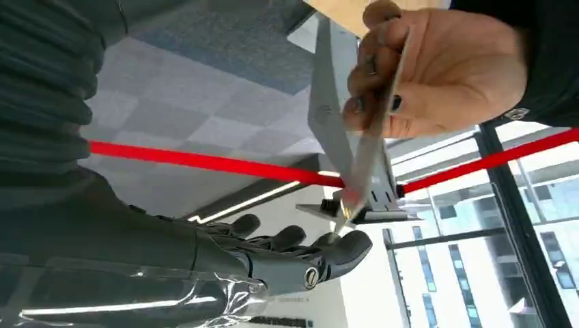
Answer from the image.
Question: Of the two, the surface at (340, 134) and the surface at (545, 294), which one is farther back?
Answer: surface at (545, 294)

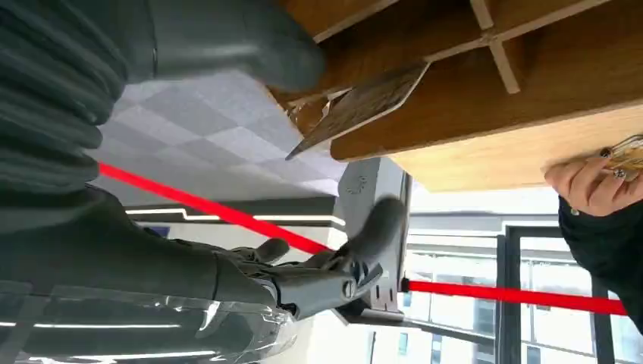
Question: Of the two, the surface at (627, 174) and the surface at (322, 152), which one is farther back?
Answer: surface at (322, 152)

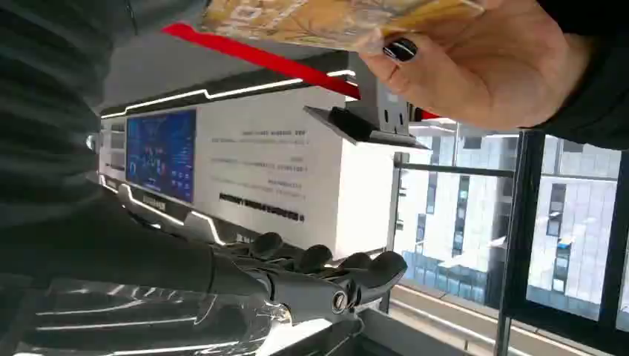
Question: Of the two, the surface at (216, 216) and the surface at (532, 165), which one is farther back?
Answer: surface at (216, 216)

